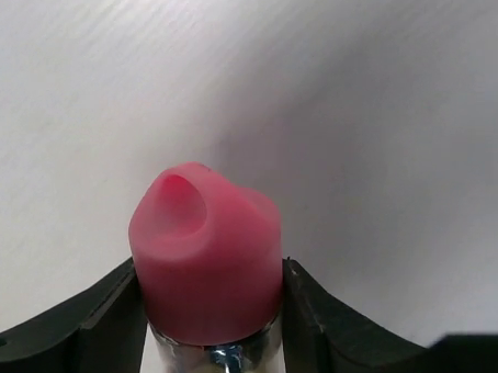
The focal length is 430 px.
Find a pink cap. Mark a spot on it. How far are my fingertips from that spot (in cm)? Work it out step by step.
Where the fingertips would meet: pixel (215, 266), depth ~ 14.9 cm
Pink cap: pixel (203, 233), depth ~ 11.5 cm
Forward = object depth - fingertip depth = 11.5 - 14.9 = -3.4 cm
Right of the fingertips ~ -0.2 cm
Down from the fingertips ~ -1.3 cm
Total distance = sqrt(forward**2 + right**2 + down**2) = sqrt((-3.4)**2 + (-0.2)**2 + (-1.3)**2) = 3.6 cm
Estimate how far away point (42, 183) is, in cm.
19.3
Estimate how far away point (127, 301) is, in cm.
11.3
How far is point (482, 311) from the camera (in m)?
0.211
